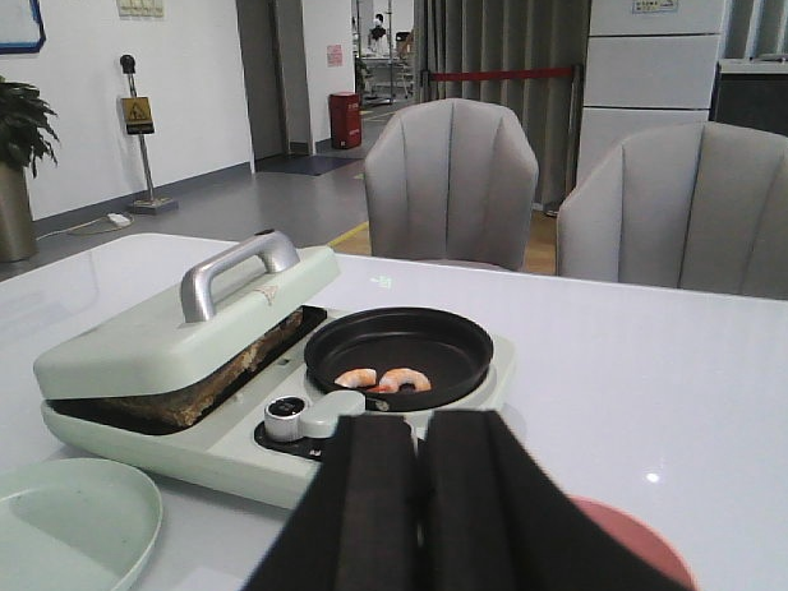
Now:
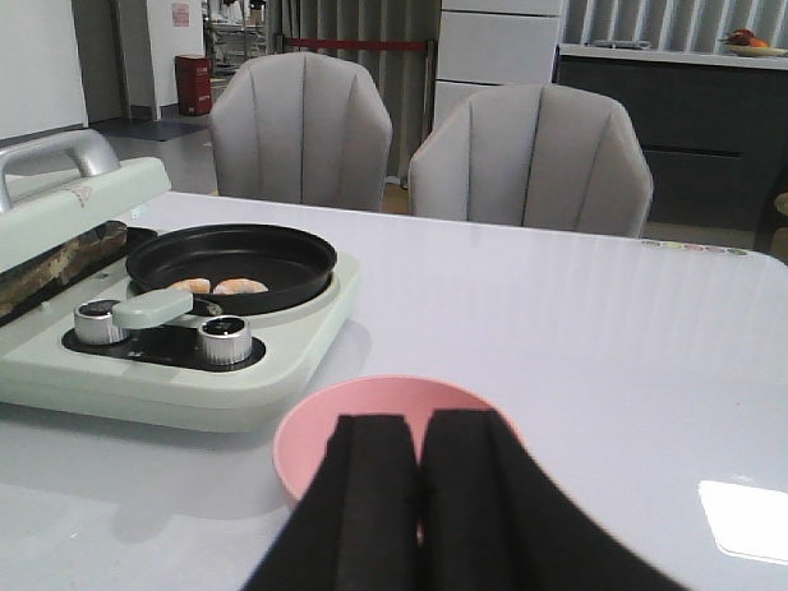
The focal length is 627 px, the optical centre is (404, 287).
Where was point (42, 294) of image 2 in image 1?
[236, 384]
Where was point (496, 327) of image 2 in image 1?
[658, 417]
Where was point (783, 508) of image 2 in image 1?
out of view
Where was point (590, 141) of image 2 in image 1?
[760, 184]
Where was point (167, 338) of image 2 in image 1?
hidden
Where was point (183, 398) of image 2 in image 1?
hidden
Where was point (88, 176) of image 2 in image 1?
[273, 273]
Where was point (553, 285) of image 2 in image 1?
[721, 365]
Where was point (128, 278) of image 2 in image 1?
[304, 366]
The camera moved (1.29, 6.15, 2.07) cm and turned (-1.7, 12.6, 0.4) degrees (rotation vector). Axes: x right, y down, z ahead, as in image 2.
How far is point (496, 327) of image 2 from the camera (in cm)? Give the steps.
Same point in image 1: (658, 417)
Lens distortion: small
With the camera's turn undone = (658, 417) rotated by (1.7, -12.6, -0.4) degrees = (508, 389)
Shift in y = 389 - 327 = 62 px
Pixels from centre = 389 - 287 = 102 px
Depth = (focal length * move down - pixels from centre * move ahead) / shift = (627 * 6.15 - 102 * 2.07) / 62 = (3856.05 - 211.14) / 62 = 3644.91 / 62 = 58.8 cm
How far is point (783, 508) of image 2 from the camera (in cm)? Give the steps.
Same point in image 1: out of view, so can't triangulate
Depth ≈ 38.7 cm
